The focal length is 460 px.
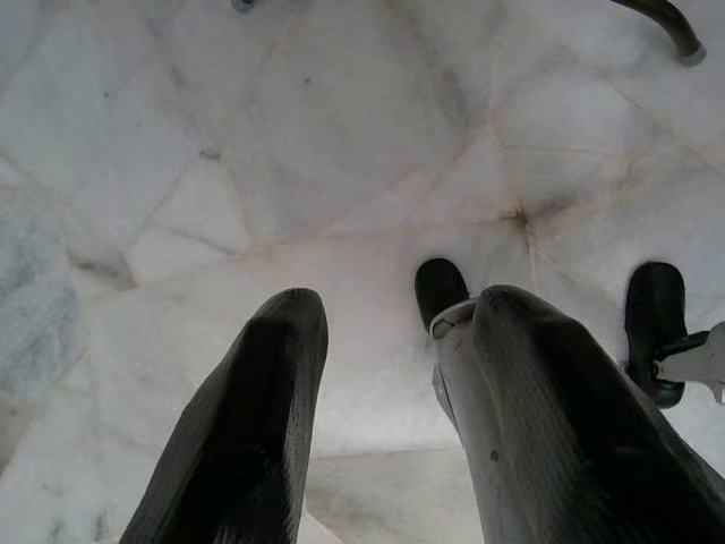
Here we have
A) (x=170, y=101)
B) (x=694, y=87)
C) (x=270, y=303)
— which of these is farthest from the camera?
(x=170, y=101)

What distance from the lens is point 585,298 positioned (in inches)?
25.13

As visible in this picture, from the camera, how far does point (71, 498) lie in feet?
2.398

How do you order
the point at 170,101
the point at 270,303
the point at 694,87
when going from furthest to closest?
1. the point at 170,101
2. the point at 694,87
3. the point at 270,303

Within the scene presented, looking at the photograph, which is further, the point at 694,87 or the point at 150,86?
the point at 150,86

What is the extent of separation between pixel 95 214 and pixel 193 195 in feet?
0.543

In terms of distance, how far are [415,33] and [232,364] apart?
69.2 cm

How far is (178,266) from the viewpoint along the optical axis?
0.705 meters

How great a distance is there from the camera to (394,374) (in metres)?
0.666

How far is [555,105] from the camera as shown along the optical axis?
2.101 feet

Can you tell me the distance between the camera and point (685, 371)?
56.3 centimetres

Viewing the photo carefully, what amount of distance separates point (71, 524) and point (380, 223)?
68.2 centimetres

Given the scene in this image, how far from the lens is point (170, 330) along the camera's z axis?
70.8cm

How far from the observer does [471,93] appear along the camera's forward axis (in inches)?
25.63

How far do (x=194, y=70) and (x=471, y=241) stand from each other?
1.606 ft

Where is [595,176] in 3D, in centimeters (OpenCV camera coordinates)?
(31.9, -13.0, 63.6)

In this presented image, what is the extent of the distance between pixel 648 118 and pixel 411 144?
0.325 m

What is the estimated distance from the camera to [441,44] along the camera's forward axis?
65.4 cm

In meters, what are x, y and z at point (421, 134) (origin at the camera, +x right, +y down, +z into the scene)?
(0.081, -0.194, 0.659)

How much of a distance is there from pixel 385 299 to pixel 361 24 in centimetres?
40.0

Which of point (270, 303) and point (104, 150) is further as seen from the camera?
point (104, 150)

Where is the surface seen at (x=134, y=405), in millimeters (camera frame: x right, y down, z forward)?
(-361, 211, 718)
